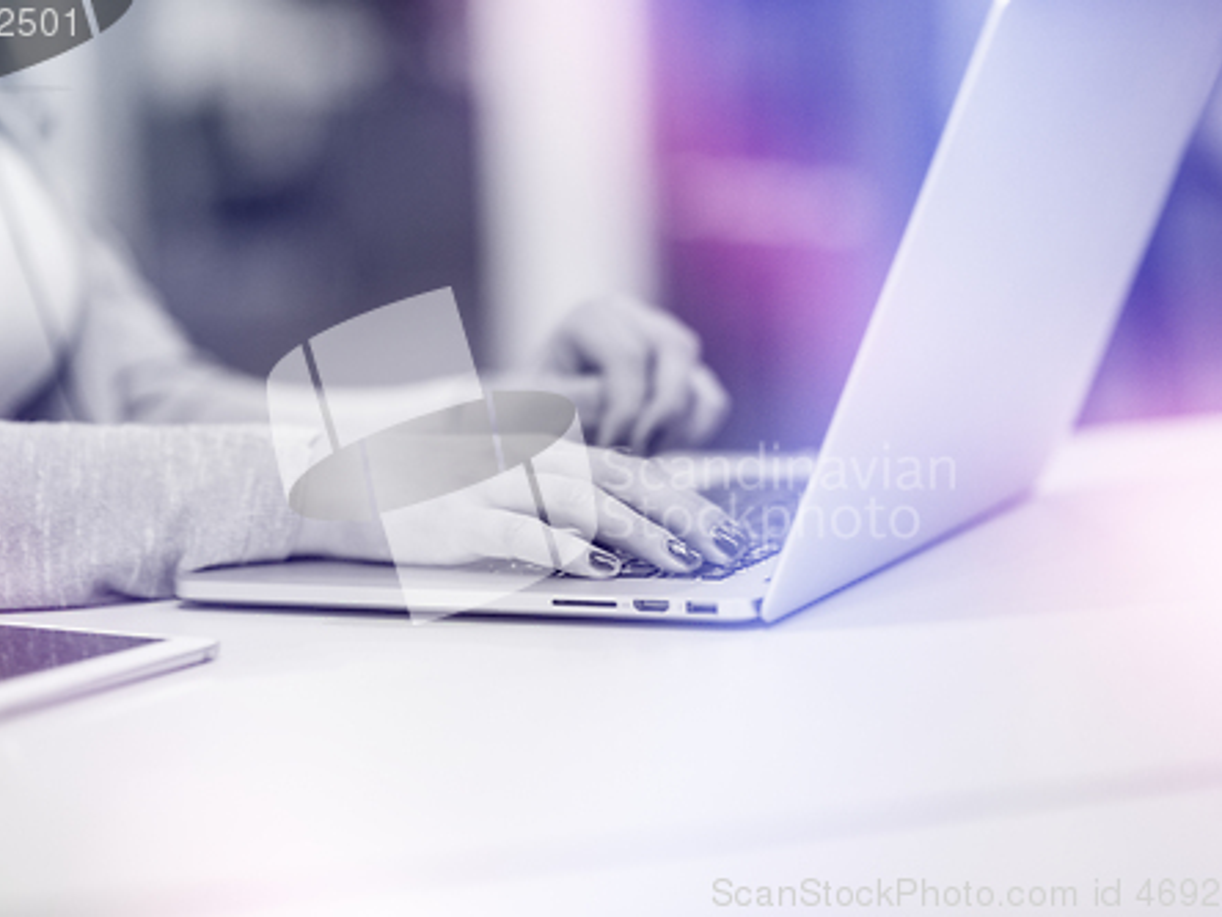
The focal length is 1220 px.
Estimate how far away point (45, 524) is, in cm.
40.5
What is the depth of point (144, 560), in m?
0.413
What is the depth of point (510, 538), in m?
0.387
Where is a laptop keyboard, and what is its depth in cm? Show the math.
Location: (736, 505)
Edges: (466, 568), (794, 513)
Apparent span = sqrt((794 - 466)**2 + (568 - 513)**2) = 333 px
Real span ~ 12.5 cm
Depth = focal length * real span / apparent span = 1220 * 12.5 / 333 = 45.8 cm
